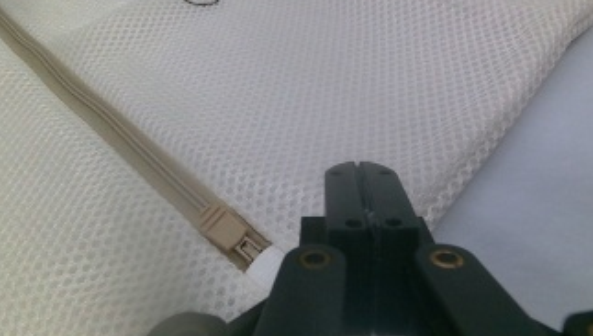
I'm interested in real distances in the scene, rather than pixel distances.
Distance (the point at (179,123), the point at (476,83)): 125 millimeters
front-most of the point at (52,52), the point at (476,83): the point at (476,83)
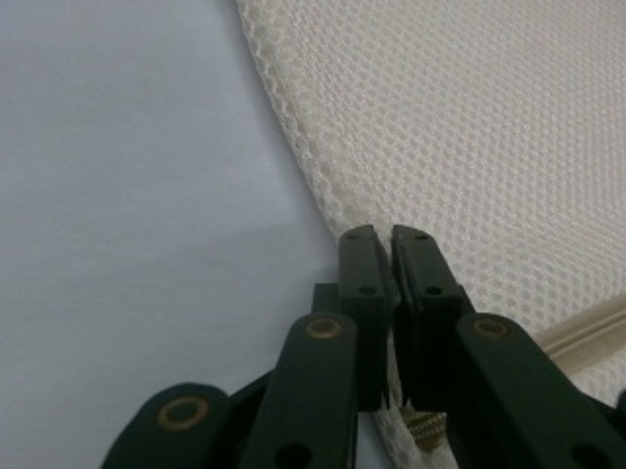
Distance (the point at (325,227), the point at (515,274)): 60 millimeters
